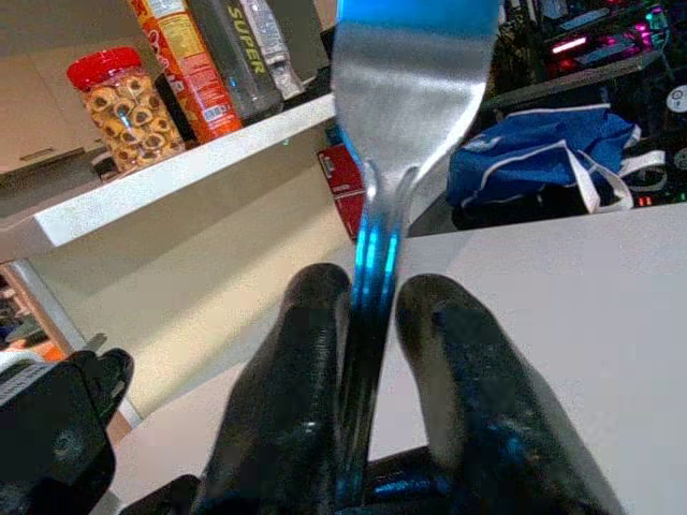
Prompt: In this image, is the point at (458,368) over 15 cm away from the camera? Return JSON.
Response: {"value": false}

Prompt: What's the z-distance of the point at (609,405) from the camera in centimeters? Return JSON.
Response: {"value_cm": 34.1}

Prompt: Looking at this photo, what's the depth of the point at (648,180) in centimeters? Return JSON.
Response: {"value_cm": 71.2}

Prompt: What is the true 3D distance from the point at (134,134) to the point at (458,368) in centimeters? Return JSON.
Response: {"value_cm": 57.1}

